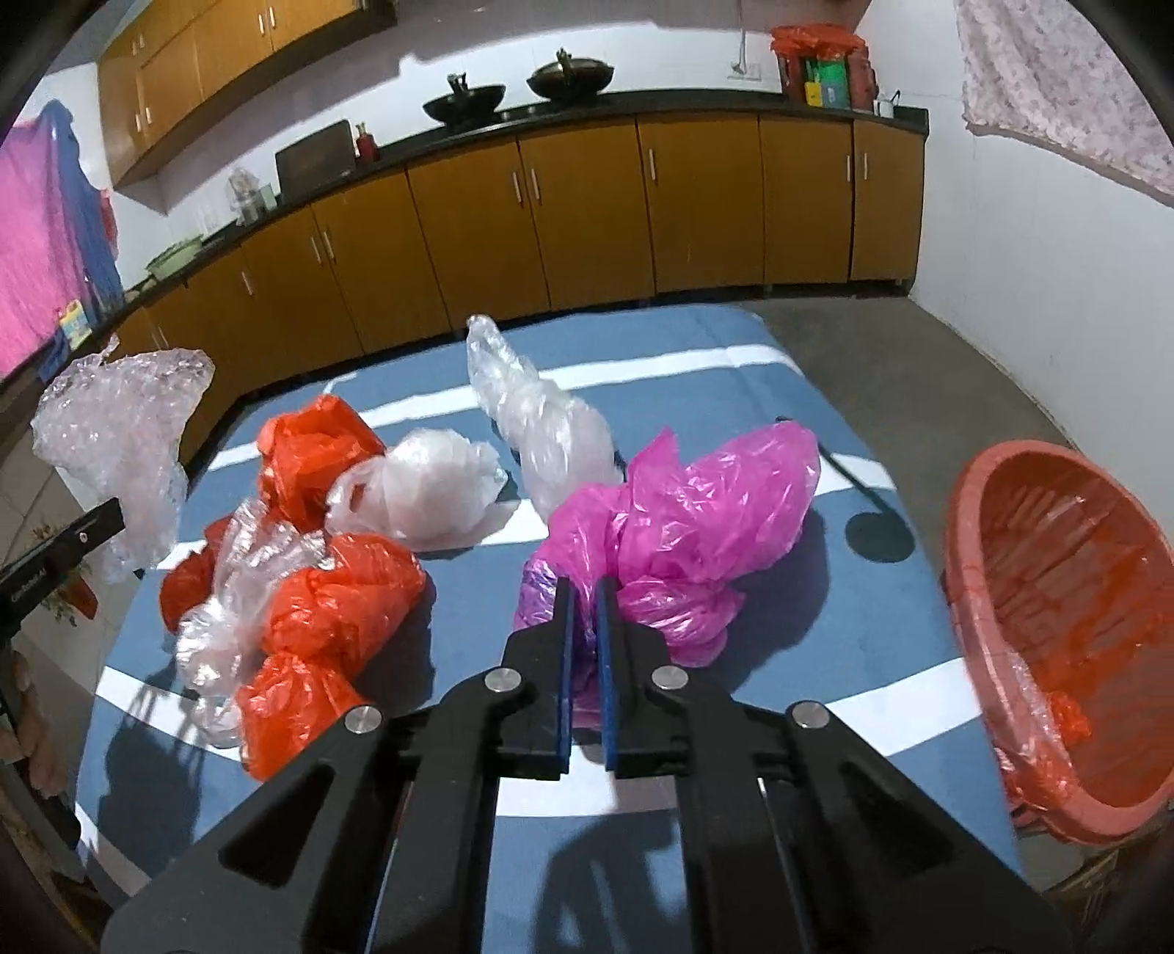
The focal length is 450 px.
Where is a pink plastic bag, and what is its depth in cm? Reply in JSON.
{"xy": [679, 531], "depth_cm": 12.3}
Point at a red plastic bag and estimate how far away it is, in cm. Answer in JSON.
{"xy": [307, 448], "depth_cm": 20.3}
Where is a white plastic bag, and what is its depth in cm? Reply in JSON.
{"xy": [560, 439], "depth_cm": 17.9}
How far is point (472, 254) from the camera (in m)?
1.374
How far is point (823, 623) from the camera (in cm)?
15.9
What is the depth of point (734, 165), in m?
1.179
